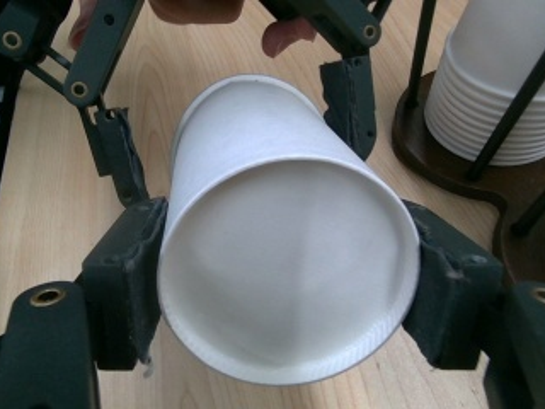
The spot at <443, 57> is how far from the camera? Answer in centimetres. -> 20.7 cm
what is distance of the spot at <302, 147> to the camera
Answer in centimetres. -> 7.0 cm
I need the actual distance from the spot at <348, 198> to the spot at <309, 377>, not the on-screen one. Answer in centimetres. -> 3.9 cm
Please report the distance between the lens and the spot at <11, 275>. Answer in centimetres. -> 22.6 cm
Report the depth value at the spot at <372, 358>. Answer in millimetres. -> 183 mm
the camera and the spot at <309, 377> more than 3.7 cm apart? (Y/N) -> Y
